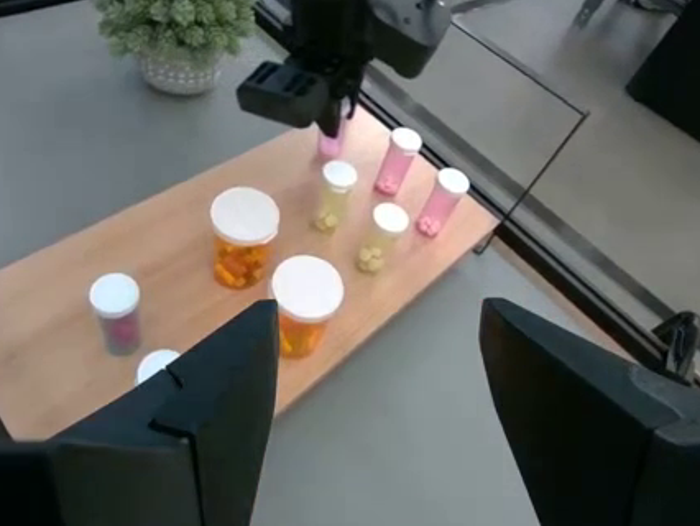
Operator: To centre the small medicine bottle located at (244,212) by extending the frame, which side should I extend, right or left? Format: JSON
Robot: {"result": "left"}
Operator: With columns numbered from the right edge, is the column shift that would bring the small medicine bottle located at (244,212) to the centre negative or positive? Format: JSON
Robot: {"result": "negative"}
